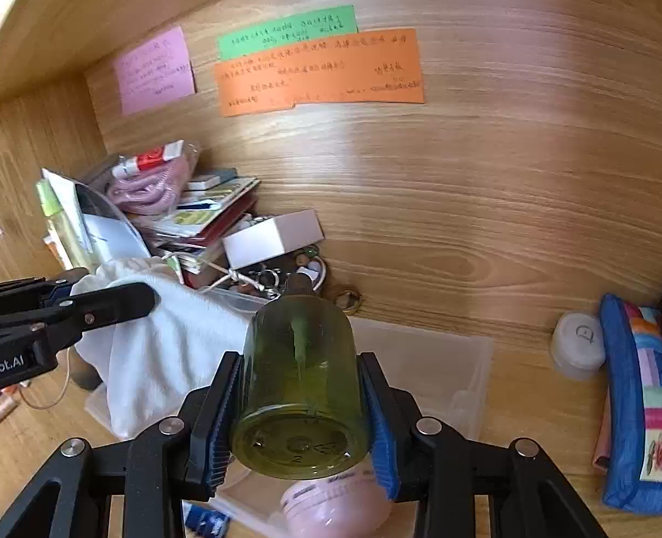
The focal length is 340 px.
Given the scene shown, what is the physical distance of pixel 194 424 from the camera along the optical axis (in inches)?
2.97

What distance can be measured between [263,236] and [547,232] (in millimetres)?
256

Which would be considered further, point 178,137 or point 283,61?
point 178,137

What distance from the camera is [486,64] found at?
0.666 feet

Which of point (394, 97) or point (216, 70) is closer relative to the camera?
point (394, 97)

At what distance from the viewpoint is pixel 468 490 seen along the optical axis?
0.177 feet

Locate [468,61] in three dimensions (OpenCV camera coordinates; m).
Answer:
(0.109, -0.158, 0.208)

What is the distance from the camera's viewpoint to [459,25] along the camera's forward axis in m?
0.192

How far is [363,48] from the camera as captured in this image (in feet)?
0.766

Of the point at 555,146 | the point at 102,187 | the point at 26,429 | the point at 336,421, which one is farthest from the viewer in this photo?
the point at 102,187

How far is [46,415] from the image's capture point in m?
0.255

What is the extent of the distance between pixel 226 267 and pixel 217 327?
7.41 inches

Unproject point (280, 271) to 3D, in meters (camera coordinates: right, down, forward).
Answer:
(-0.049, 0.003, 0.328)

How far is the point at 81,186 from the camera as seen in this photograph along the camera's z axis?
0.219 m

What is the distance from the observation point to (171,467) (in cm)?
6.1

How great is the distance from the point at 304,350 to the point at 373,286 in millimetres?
271

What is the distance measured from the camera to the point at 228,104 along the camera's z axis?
31.3 centimetres

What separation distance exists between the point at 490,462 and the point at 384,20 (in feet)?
0.929

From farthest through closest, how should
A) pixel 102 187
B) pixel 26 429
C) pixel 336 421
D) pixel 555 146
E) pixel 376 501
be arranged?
pixel 102 187 > pixel 26 429 > pixel 555 146 > pixel 376 501 > pixel 336 421

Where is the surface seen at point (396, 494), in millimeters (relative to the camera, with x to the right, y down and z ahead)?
(16, 50, 63)

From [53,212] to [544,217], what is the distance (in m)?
0.514

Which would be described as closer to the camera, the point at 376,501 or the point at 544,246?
the point at 376,501

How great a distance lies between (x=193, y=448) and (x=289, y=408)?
0.027 metres
